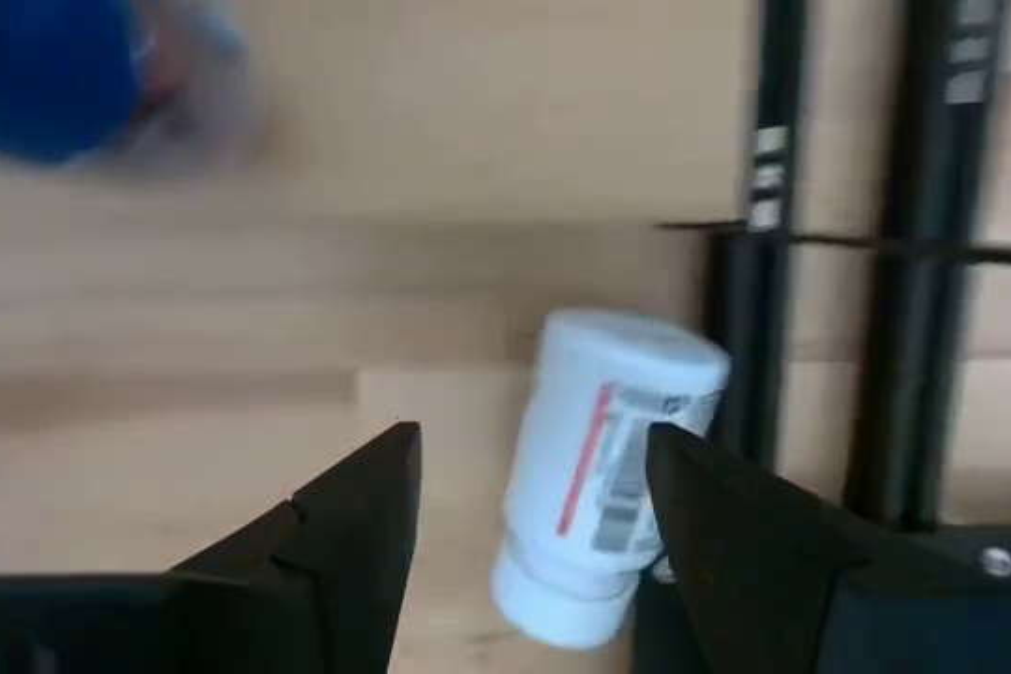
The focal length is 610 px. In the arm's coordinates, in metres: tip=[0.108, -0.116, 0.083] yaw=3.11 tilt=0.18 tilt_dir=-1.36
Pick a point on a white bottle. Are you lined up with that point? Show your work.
White bottle: pixel (631, 373)
Where the gripper would land: (531, 366)
Offset right in the image ≈ 0.024 m
Offset up in the image ≈ 0.003 m
Image right, in the arm's axes = (cos(yaw), sin(yaw)) = (cos(3.11), sin(3.11)) = (-1.000, 0.032)
Image up, in the arm's axes = (-sin(yaw), cos(yaw)) = (-0.032, -1.000)
Move = offset right × image right + offset up × image up = 0.024 × (-1.000, 0.032) + 0.003 × (-0.032, -1.000) = (-0.024, -0.002) m
New position = tip + move = (0.108, -0.116) + (-0.024, -0.002) = (0.084, -0.118) m
Length of the move = √((-0.024)² + (-0.002)²) = 0.024 m
Lined up (within 0.02 m)? 0.024 ≥ 0.02, so no
